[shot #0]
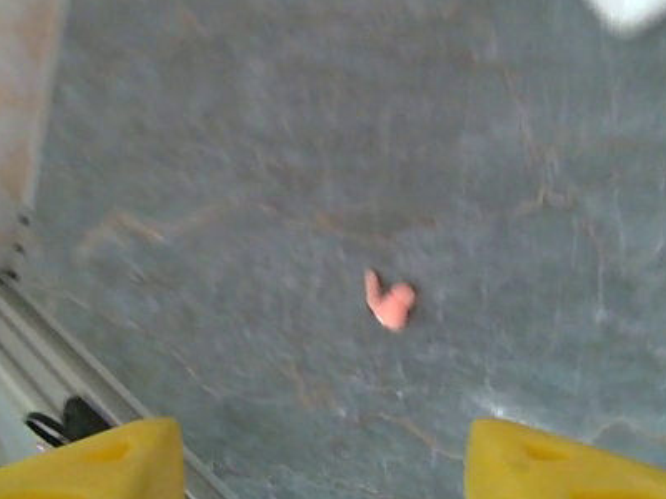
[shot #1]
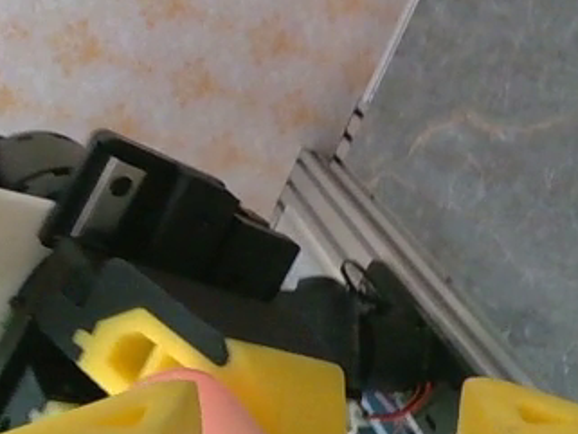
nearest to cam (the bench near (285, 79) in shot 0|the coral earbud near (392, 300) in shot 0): coral earbud
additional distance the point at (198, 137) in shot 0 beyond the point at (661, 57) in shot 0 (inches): 7
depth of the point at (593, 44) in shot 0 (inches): 10
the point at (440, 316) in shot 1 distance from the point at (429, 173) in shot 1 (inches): 5
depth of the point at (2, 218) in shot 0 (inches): 26
